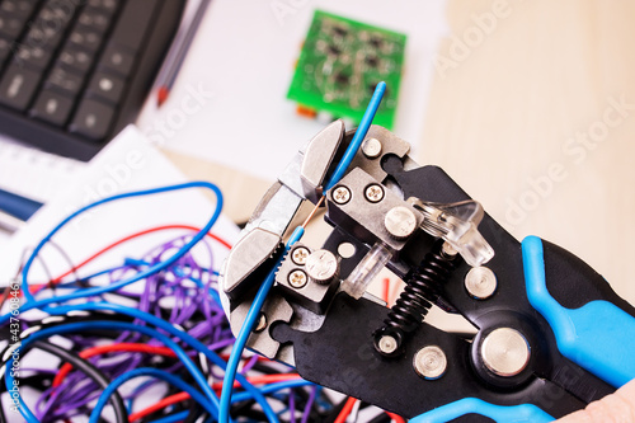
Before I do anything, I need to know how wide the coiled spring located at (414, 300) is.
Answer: 1.0 centimetres
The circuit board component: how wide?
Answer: 5.5 centimetres
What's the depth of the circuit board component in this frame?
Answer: 39.3 centimetres
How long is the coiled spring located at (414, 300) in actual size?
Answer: 3.7 centimetres
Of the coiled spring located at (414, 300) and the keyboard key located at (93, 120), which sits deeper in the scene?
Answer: the keyboard key
